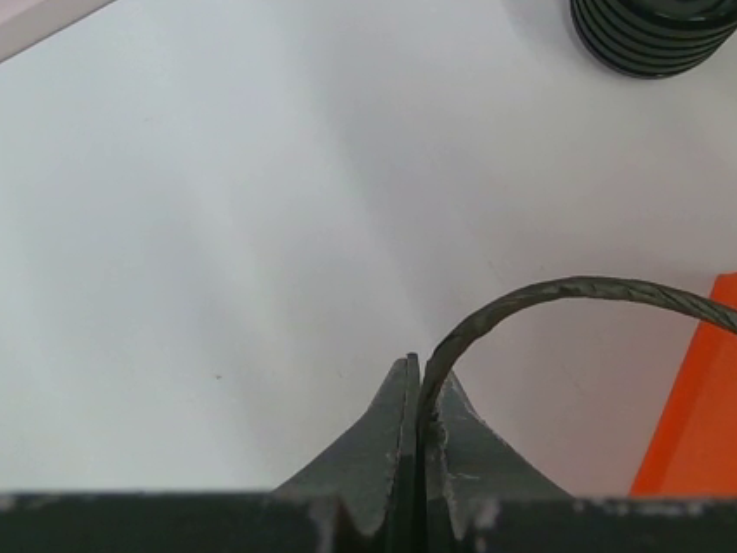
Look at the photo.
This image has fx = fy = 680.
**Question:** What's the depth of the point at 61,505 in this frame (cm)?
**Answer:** 3.6cm

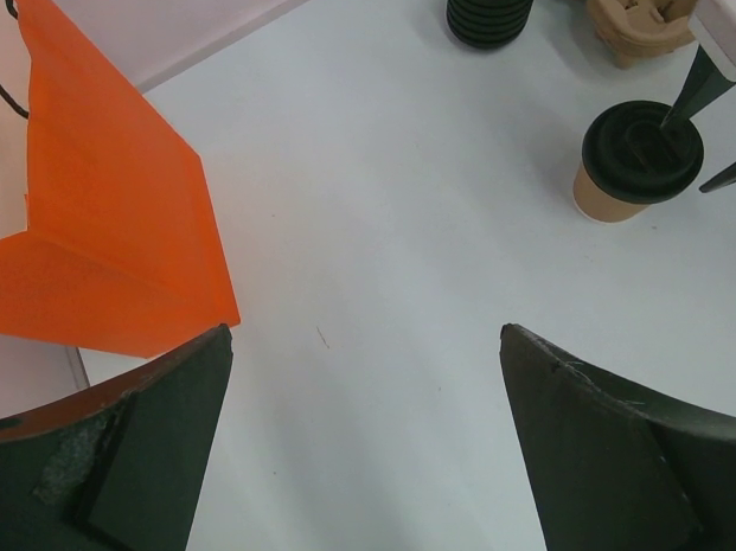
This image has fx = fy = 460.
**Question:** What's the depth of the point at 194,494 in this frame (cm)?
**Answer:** 11.9cm

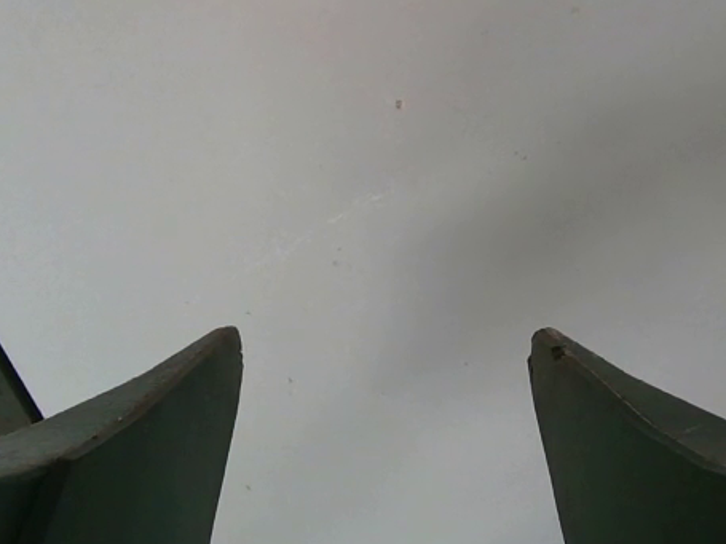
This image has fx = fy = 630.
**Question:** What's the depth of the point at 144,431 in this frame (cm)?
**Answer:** 9.2cm

